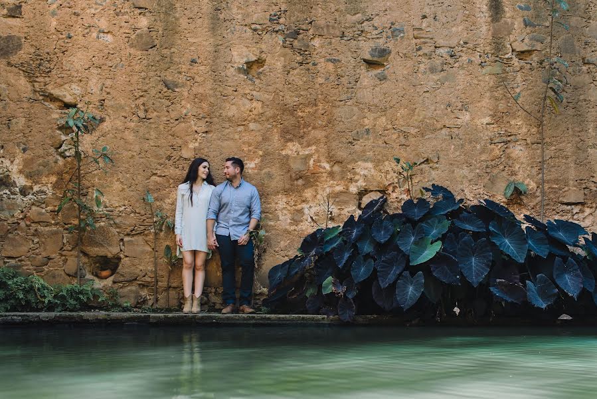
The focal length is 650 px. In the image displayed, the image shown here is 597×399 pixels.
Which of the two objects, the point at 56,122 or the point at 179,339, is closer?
the point at 179,339

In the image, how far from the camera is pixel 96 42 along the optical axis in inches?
265

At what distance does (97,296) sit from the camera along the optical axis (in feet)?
21.2

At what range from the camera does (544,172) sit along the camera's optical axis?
677 centimetres

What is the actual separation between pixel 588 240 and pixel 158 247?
4211 millimetres

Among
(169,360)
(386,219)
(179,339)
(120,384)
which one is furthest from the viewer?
(386,219)

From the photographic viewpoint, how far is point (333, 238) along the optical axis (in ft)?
20.4

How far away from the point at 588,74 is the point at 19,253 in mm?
6170

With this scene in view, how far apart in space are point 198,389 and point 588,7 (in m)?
6.22

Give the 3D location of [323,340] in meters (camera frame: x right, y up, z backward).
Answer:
(0.18, -1.01, -4.68)

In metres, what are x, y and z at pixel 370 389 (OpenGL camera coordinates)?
(0.31, -0.82, -2.80)

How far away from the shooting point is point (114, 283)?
657 cm

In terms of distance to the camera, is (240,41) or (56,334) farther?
(240,41)

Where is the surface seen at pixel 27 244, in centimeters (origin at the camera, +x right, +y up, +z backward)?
(-270, -45, -650)

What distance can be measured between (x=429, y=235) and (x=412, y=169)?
1196 millimetres

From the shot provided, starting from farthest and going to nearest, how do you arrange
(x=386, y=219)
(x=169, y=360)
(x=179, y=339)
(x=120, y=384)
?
(x=386, y=219), (x=179, y=339), (x=169, y=360), (x=120, y=384)

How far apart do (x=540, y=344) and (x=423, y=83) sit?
327cm

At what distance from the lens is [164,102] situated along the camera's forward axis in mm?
6734

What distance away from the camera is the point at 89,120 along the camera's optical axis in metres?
6.64

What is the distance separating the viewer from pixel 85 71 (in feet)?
22.0

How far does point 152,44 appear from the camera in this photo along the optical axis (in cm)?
676

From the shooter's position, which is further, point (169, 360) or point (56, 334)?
point (56, 334)

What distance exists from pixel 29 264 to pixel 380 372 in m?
4.47
